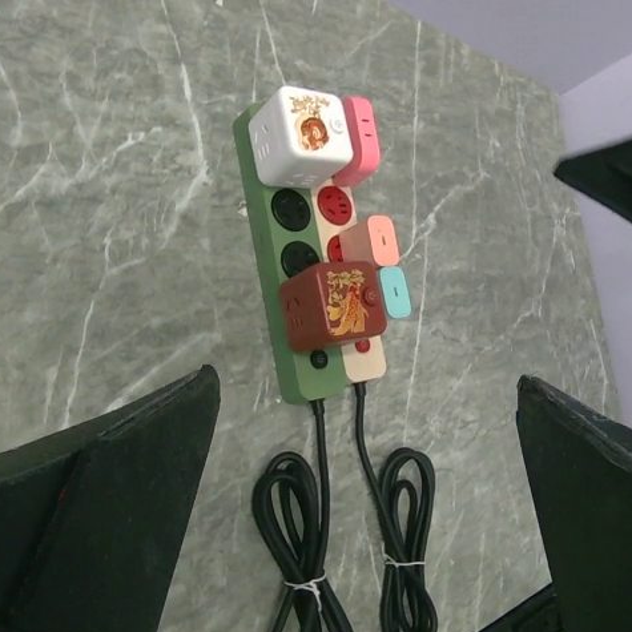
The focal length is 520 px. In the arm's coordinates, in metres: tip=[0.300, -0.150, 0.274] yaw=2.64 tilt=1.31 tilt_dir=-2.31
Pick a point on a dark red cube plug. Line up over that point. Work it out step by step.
Dark red cube plug: at (331, 304)
Going straight down, the gripper lands at: (112, 445)
Gap right in the image ≈ 0.100 m
Gap up in the image ≈ 0.098 m
Image right, in the arm's axes = (cos(yaw), sin(yaw)) = (cos(2.64), sin(2.64)) = (-0.877, 0.481)
Image up, in the arm's axes = (-sin(yaw), cos(yaw)) = (-0.481, -0.877)
Move = gap right · image right + gap up · image up = 0.100 · (-0.877, 0.481) + 0.098 · (-0.481, -0.877) = (-0.135, -0.038) m
New position = tip + move = (0.300, -0.150) + (-0.135, -0.038) = (0.165, -0.188) m
Distance to move = √((-0.135)² + (-0.038)²) = 0.140 m
Lined up already (within 0.02 m)? 0.140 ≥ 0.02, so no
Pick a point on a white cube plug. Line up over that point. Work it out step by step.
White cube plug: at (302, 133)
Going straight down, the gripper lands at: (112, 445)
Gap right in the image ≈ 0.062 m
Gap up in the image ≈ 0.219 m
Image right, in the arm's axes = (cos(yaw), sin(yaw)) = (cos(2.64), sin(2.64)) = (-0.877, 0.481)
Image up, in the arm's axes = (-sin(yaw), cos(yaw)) = (-0.481, -0.877)
Move = gap right · image right + gap up · image up = 0.062 · (-0.877, 0.481) + 0.219 · (-0.481, -0.877) = (-0.160, -0.162) m
New position = tip + move = (0.300, -0.150) + (-0.160, -0.162) = (0.140, -0.312) m
Distance to move = √((-0.160)² + (-0.162)²) = 0.228 m
Lined up already (within 0.02 m)? 0.228 ≥ 0.02, so no
